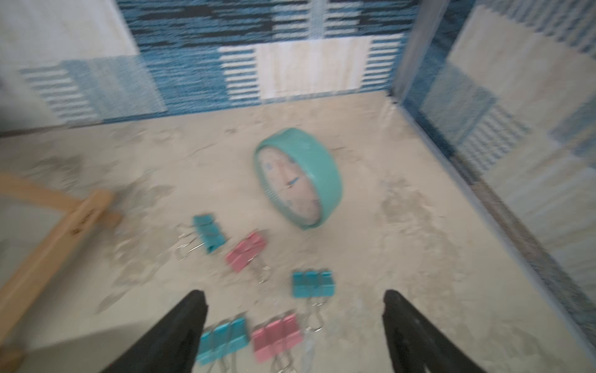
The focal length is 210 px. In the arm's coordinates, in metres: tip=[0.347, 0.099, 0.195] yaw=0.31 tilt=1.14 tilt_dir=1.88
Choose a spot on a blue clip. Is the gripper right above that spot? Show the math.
Blue clip: pixel (222, 341)
Going straight down, the gripper lands at: (294, 339)
Error right in the picture ≈ -0.076 m
Error up in the picture ≈ -0.003 m
Picture right, in the arm's axes = (cos(yaw), sin(yaw)) = (cos(0.31), sin(0.31)) = (0.952, 0.305)
Picture up, in the arm's axes = (-sin(yaw), cos(yaw)) = (-0.305, 0.952)
Move = error right · picture right + error up · picture up = -0.076 · (0.952, 0.305) + (-0.003) · (-0.305, 0.952) = (-0.071, -0.026) m
Target = tip + move = (0.347, 0.099) + (-0.071, -0.026) = (0.276, 0.073) m
Length of the move = √((-0.071)² + (-0.026)²) = 0.076 m
Lined up (within 0.02 m)? 0.076 ≥ 0.02, so no
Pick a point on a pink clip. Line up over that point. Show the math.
Pink clip: pixel (278, 336)
Going straight down, the gripper lands at: (294, 339)
Error right in the picture ≈ -0.017 m
Error up in the picture ≈ 0.002 m
Picture right, in the arm's axes = (cos(yaw), sin(yaw)) = (cos(0.31), sin(0.31)) = (0.952, 0.305)
Picture up, in the arm's axes = (-sin(yaw), cos(yaw)) = (-0.305, 0.952)
Move = error right · picture right + error up · picture up = -0.017 · (0.952, 0.305) + 0.002 · (-0.305, 0.952) = (-0.017, -0.003) m
Target = tip + move = (0.347, 0.099) + (-0.017, -0.003) = (0.330, 0.096) m
Length of the move = √((-0.017)² + (-0.003)²) = 0.017 m
Lined up before the move (within 0.02 m)? 0.017 < 0.02, so yes
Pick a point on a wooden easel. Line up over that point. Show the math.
Wooden easel: pixel (88, 211)
Going straight down, the gripper lands at: (294, 339)
Error right in the picture ≈ -0.255 m
Error up in the picture ≈ 0.113 m
Picture right, in the arm's axes = (cos(yaw), sin(yaw)) = (cos(0.31), sin(0.31)) = (0.952, 0.305)
Picture up, in the arm's axes = (-sin(yaw), cos(yaw)) = (-0.305, 0.952)
Move = error right · picture right + error up · picture up = -0.255 · (0.952, 0.305) + 0.113 · (-0.305, 0.952) = (-0.277, 0.030) m
Target = tip + move = (0.347, 0.099) + (-0.277, 0.030) = (0.070, 0.129) m
Length of the move = √((-0.277)² + 0.030²) = 0.279 m
Lined up before the move (within 0.02 m)? 0.279 ≥ 0.02, so no
